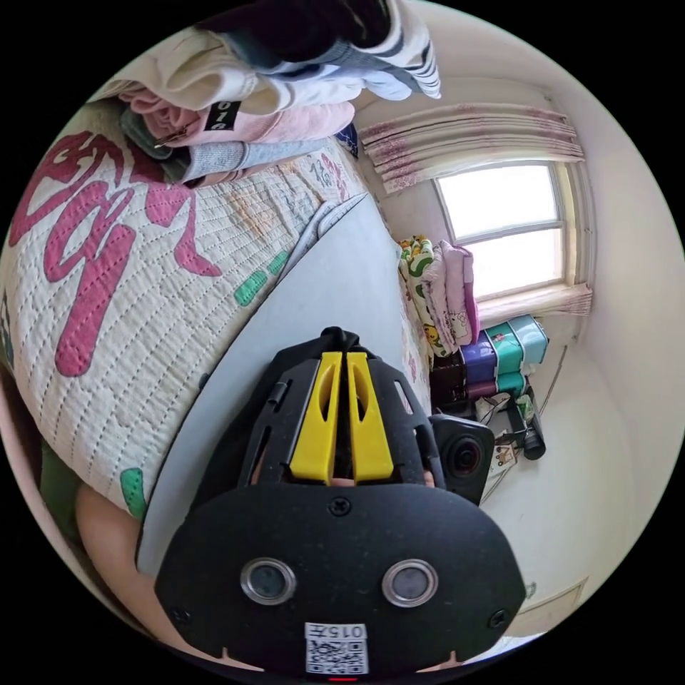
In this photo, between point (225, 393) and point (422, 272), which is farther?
point (422, 272)

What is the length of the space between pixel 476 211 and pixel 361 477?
8.695 feet

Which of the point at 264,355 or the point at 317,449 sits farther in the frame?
the point at 264,355

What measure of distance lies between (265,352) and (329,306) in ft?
0.529

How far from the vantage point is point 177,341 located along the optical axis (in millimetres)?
117

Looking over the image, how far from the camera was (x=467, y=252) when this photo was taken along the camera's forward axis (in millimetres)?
1282

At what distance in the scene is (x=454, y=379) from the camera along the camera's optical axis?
6.951ft

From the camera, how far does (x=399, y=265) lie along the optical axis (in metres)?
1.444

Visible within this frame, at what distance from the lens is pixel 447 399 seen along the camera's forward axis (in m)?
2.325

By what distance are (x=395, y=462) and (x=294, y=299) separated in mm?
222

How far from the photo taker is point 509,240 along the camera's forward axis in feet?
5.635

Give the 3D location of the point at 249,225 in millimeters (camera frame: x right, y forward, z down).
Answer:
(-126, 218, -162)

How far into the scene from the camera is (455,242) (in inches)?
72.56

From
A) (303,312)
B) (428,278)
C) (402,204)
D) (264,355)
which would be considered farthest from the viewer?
(402,204)

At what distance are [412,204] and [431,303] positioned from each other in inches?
42.32

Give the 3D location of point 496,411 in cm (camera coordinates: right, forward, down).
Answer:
(181.9, 193.8, 75.1)

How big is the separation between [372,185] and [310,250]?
75.17 inches

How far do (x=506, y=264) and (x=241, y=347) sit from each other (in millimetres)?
2999

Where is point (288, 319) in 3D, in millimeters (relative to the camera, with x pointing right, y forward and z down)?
(-65, 225, -34)

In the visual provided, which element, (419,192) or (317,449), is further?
(419,192)

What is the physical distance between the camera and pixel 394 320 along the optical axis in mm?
761

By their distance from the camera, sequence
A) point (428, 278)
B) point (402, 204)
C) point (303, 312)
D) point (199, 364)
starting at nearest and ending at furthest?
1. point (199, 364)
2. point (303, 312)
3. point (428, 278)
4. point (402, 204)

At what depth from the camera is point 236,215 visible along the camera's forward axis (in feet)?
0.662
